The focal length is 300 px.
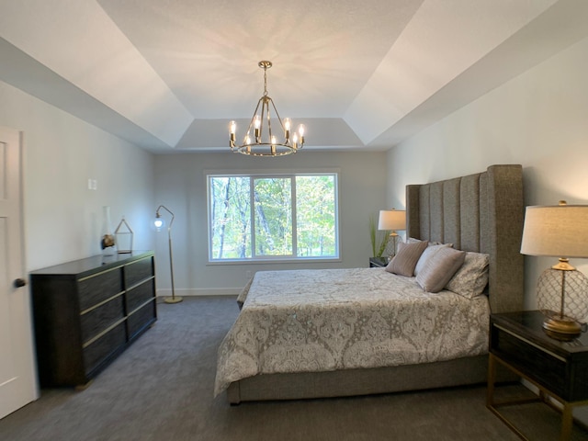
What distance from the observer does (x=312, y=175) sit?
510cm

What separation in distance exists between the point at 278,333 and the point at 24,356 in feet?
6.33

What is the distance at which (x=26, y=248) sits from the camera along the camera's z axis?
2289mm

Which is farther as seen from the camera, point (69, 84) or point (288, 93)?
point (288, 93)

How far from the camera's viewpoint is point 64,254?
2.82 m

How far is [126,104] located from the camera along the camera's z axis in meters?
2.96

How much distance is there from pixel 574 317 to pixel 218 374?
232 cm

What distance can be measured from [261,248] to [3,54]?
3790 millimetres

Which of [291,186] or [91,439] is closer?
[91,439]

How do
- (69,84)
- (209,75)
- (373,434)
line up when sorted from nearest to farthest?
(373,434)
(69,84)
(209,75)

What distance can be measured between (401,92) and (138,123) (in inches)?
111

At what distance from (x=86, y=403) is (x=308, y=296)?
1844 millimetres

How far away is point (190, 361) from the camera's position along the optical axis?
283 cm

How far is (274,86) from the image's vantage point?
3223 millimetres

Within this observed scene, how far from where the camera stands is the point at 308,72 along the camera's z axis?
2.90 m

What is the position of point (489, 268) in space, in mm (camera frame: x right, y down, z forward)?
(1517, 375, 2322)

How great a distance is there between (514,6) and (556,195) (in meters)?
1.21

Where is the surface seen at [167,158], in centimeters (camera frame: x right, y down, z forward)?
(-209, -102, 493)

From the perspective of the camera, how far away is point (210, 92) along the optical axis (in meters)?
3.36

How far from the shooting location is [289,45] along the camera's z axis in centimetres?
243

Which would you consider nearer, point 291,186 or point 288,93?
point 288,93

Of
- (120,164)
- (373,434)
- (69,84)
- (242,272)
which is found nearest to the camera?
(373,434)

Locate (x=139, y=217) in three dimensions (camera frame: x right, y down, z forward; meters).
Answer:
(-2.28, -0.05, 4.39)
